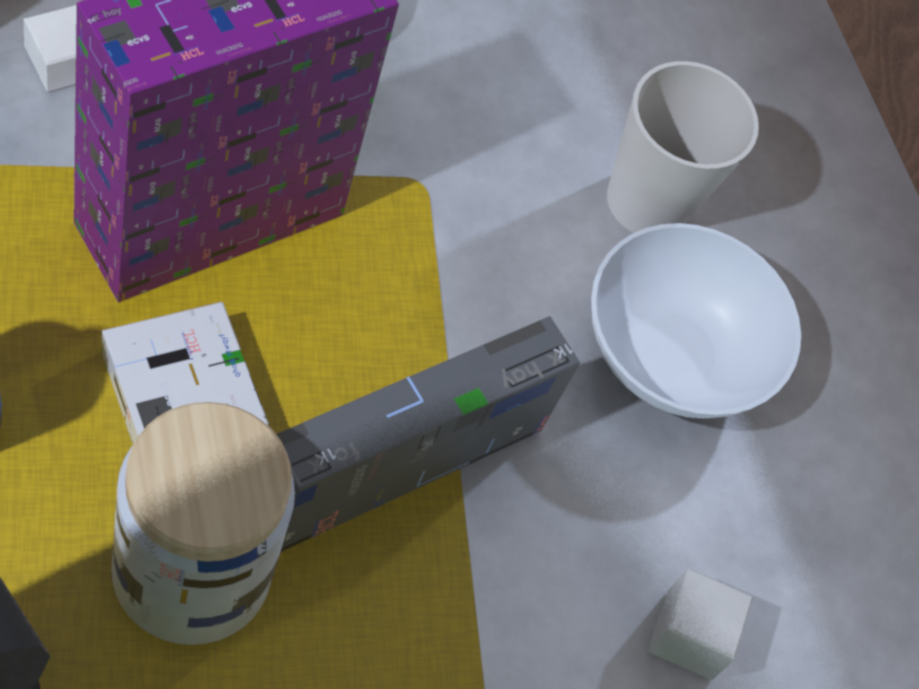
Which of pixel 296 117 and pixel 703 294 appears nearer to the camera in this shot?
pixel 296 117

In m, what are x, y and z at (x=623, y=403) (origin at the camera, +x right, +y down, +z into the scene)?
(0.103, 0.037, 1.053)

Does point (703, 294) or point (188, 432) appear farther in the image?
point (703, 294)

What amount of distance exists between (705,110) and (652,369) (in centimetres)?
17.4

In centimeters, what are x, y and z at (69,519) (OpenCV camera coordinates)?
(-21.9, 9.9, 94.1)

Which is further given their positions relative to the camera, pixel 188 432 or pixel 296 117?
pixel 296 117

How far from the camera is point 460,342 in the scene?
3.444ft

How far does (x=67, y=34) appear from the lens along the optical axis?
106.3cm

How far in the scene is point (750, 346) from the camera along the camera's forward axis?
107.5cm

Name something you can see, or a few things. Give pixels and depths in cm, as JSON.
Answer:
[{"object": "block", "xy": [701, 624], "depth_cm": 94.5}, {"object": "jar", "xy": [200, 521], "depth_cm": 81.2}]

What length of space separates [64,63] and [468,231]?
277 millimetres

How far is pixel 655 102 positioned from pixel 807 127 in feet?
0.527

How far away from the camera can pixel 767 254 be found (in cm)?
113.2

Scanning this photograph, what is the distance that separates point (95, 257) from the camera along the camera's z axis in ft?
3.338

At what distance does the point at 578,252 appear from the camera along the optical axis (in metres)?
1.101

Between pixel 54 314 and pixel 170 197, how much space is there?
0.119 m

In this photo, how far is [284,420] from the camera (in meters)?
0.998

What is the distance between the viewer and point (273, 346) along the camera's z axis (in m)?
1.020
